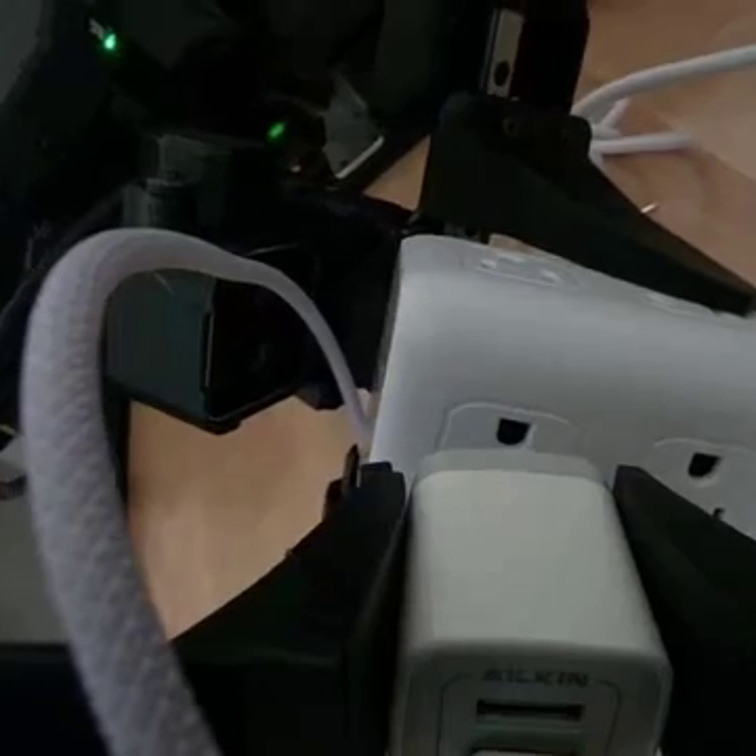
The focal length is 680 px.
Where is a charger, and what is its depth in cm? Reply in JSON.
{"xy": [530, 578], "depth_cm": 7.6}
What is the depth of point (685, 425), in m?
0.122
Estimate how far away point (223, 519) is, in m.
0.427
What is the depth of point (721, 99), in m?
0.375
